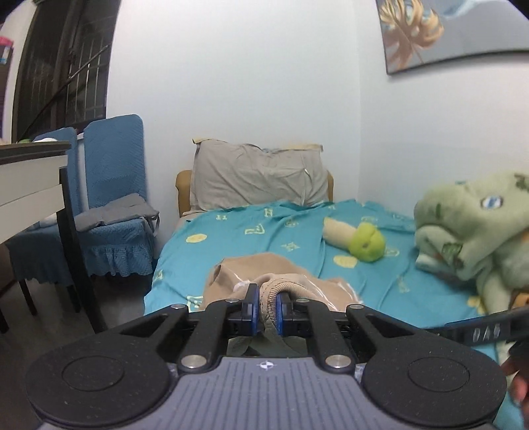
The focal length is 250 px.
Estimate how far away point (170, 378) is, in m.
0.052
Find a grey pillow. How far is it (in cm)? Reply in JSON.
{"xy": [258, 175], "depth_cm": 111.8}
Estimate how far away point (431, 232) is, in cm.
51.9
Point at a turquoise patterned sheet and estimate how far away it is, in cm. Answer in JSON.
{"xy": [264, 231], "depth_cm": 80.9}
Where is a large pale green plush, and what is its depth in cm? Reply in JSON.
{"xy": [472, 225], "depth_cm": 38.4}
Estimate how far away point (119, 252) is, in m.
0.896
